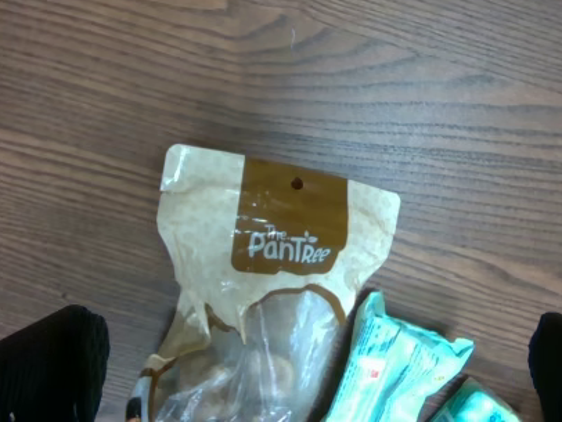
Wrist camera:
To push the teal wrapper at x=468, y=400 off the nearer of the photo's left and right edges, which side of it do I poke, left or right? left
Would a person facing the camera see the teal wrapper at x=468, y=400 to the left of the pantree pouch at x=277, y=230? yes
